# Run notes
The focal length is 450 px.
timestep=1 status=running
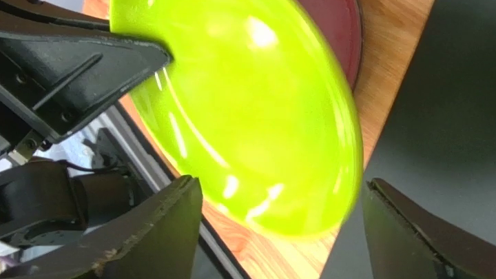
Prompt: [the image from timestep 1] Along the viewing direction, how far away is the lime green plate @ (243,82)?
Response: 213 millimeters

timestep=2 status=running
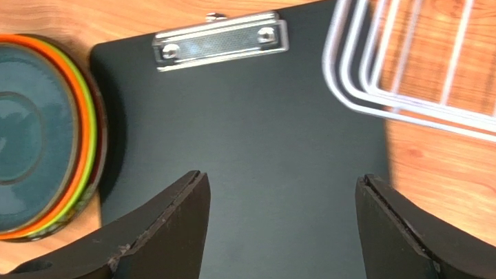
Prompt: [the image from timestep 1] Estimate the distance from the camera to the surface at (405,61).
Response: 274 millimeters

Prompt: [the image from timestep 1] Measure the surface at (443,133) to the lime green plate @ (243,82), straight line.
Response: 130 millimeters

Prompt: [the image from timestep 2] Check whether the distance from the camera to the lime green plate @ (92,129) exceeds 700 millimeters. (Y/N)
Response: N

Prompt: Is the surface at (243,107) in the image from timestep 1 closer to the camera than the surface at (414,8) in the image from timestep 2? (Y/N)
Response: Y

